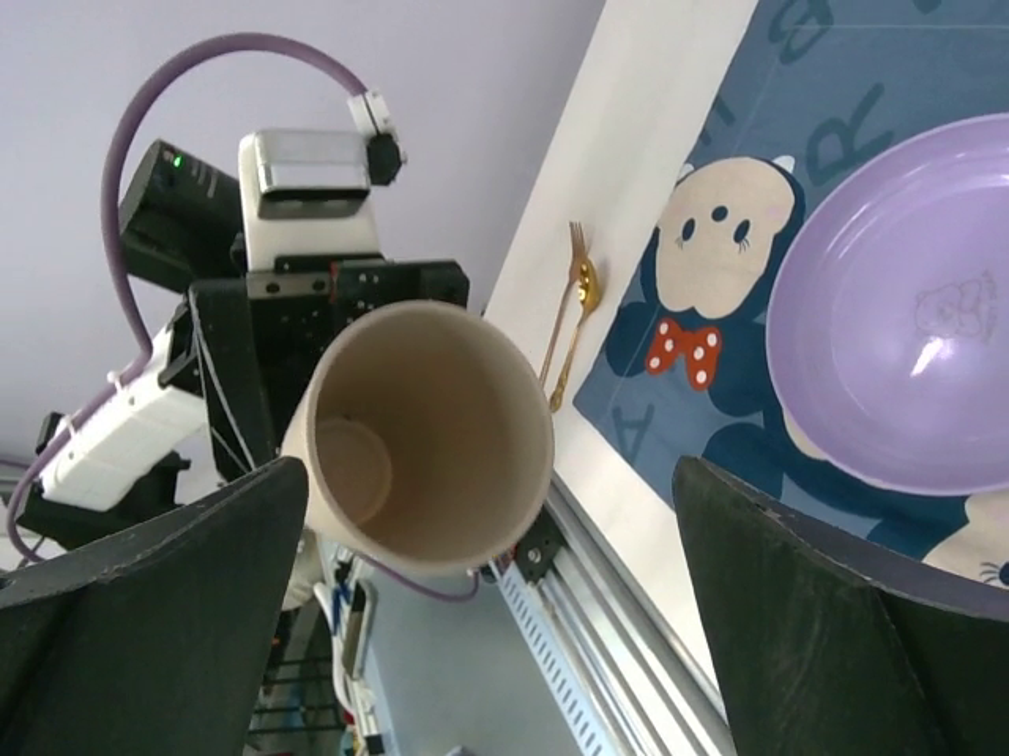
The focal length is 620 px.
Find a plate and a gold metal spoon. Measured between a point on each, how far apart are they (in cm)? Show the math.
Plate: at (888, 315), depth ≈ 36.4 cm
Gold metal spoon: at (590, 290), depth ≈ 61.6 cm
Offset across the image ≈ 15.2 cm
Depth offset = 61.6 - 36.4 = 25.2 cm
Straight-line distance = √(offset across the image² + depth offset²) = √(15.2² + 25.2²) = 29.4 cm
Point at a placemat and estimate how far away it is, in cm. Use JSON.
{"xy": [831, 82], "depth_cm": 42.4}
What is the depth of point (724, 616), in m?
0.119
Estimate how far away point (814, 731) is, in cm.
8.6
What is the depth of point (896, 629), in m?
0.068
